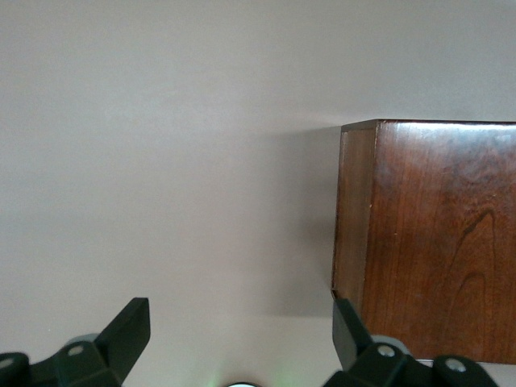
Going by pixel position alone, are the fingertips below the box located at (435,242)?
yes
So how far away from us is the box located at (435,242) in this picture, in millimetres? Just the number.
423
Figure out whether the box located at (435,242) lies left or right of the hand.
right
